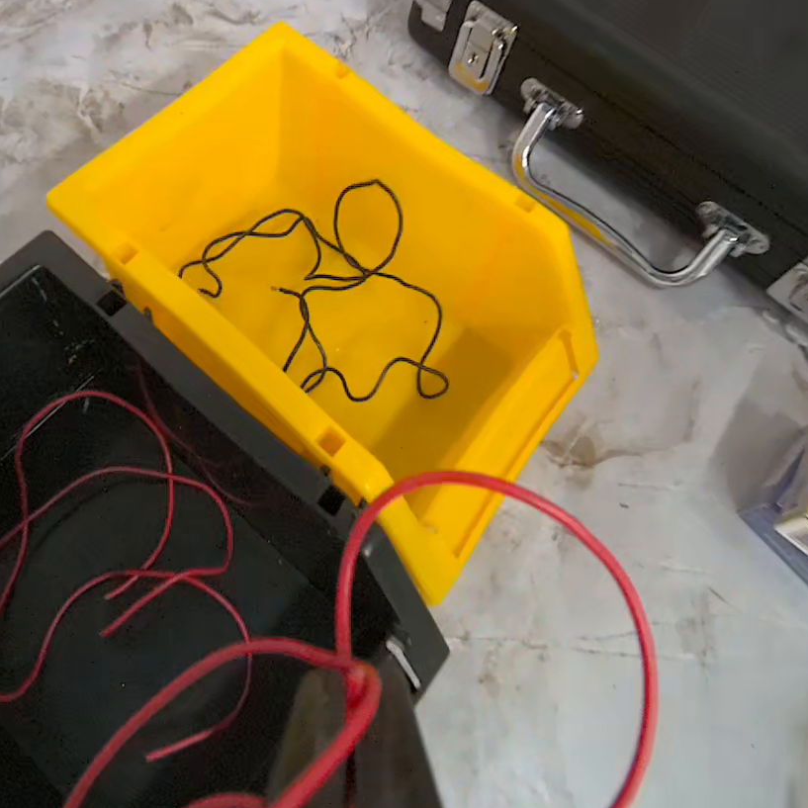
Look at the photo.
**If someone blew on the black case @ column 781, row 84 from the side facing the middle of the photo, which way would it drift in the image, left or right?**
Right

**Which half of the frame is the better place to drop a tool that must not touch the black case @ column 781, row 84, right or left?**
Left

